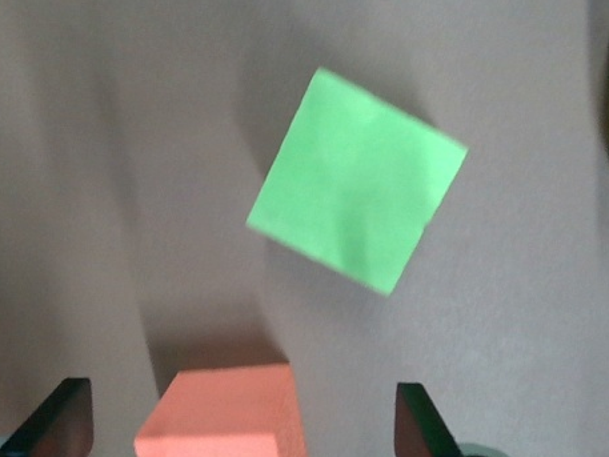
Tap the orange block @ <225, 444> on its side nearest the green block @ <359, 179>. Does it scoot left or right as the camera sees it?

Left

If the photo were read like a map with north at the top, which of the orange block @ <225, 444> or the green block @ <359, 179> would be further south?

The orange block

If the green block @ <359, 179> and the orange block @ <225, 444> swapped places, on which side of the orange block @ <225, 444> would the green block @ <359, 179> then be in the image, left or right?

Left

